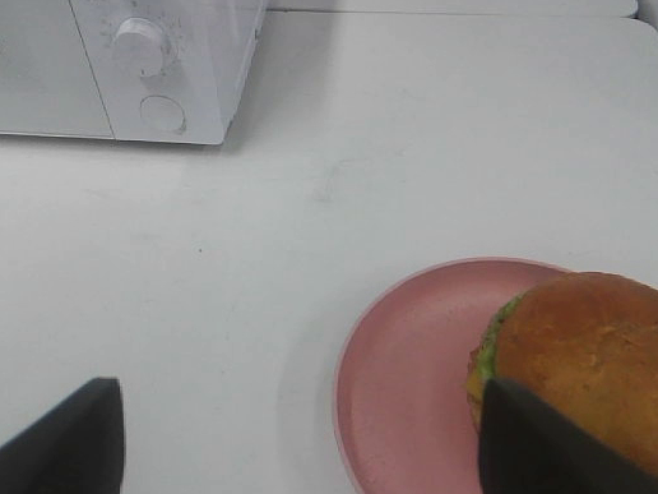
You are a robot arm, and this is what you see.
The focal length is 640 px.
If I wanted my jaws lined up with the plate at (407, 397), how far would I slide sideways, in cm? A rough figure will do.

6 centimetres to the right

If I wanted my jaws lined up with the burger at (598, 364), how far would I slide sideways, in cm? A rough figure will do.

13 centimetres to the right

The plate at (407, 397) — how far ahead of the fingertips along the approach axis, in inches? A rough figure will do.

8 inches

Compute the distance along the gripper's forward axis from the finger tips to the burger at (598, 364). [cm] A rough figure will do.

14 centimetres

